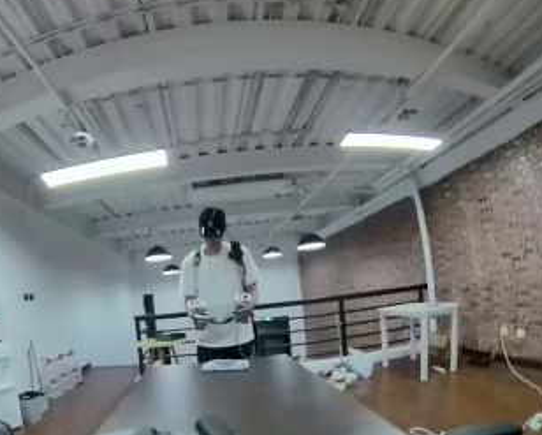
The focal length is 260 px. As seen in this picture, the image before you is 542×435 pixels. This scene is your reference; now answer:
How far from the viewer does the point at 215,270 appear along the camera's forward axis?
1695mm

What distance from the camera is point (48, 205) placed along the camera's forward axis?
113.72 inches

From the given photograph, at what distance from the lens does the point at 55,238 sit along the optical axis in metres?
3.116

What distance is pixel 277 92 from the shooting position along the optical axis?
112.04 inches

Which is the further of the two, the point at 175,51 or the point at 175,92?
the point at 175,92

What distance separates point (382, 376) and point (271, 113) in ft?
10.673

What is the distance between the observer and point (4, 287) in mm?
1828

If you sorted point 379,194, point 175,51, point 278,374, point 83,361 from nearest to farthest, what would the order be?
point 278,374, point 175,51, point 83,361, point 379,194

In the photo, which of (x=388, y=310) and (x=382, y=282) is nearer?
(x=388, y=310)

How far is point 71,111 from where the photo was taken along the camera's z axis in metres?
1.635

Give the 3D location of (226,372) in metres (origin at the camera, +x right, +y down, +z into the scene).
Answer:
(-0.168, 0.721, 1.120)

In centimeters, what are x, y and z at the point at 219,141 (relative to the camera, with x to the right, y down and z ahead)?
(-60.7, -97.1, 345.1)

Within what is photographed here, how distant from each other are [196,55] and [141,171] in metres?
2.088

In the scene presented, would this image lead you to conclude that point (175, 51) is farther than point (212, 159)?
No

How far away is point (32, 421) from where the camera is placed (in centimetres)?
131.9

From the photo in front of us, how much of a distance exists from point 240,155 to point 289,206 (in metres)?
2.137

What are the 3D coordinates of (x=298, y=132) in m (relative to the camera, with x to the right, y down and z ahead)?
(0.376, -1.078, 3.692)

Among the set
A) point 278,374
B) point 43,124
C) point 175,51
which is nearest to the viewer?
point 278,374

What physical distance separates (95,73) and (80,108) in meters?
0.772

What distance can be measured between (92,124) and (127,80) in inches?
41.18

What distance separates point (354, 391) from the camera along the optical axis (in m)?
2.598

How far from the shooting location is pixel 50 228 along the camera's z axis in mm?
3016

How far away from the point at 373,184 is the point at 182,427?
499.7 cm
